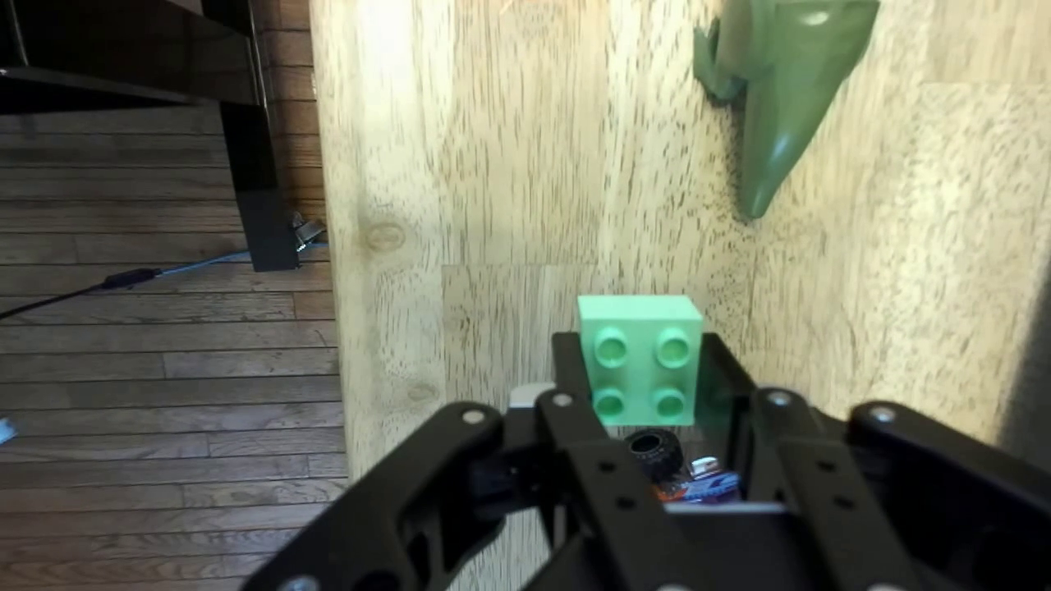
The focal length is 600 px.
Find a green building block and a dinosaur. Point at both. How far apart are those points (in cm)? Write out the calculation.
Green building block: pixel (645, 362), depth ≈ 15.9 cm
Dinosaur: pixel (789, 90), depth ≈ 19.0 cm
Gap across the image ≈ 9.7 cm
Depth gap = 19.0 − 15.9 = 3.1 cm
Total distance = √(gap across the image² + depth gap²) = √(9.7² + 3.1²) = 10.2 cm
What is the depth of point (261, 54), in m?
1.023
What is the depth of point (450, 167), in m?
0.236
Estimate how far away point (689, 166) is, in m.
0.243
